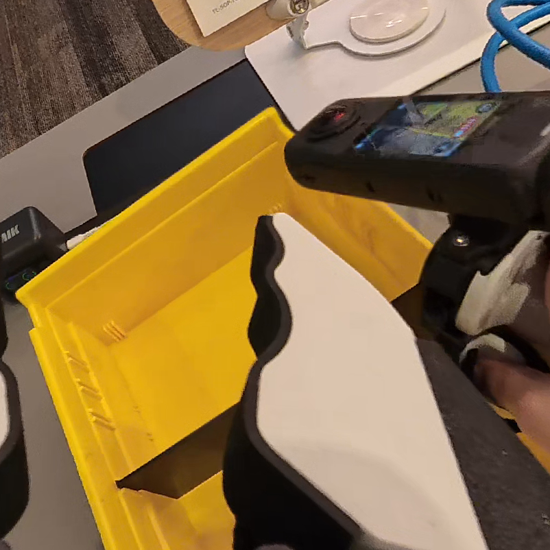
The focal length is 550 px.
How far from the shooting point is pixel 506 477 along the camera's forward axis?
0.259ft

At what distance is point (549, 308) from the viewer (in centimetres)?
22.0

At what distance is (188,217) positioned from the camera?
38.4 centimetres

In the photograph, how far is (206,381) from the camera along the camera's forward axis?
39.4cm

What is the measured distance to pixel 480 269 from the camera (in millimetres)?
211

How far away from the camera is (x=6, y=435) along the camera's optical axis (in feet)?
0.217

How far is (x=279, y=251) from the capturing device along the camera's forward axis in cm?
11.6

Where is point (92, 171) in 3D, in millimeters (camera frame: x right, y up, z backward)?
(-190, 105, -527)

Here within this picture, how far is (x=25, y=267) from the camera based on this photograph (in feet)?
1.430

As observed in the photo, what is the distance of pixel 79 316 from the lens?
0.388m

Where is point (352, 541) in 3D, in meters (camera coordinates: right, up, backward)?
(0.007, -0.030, -0.067)

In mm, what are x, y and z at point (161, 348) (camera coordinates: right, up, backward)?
(-93, -56, -416)
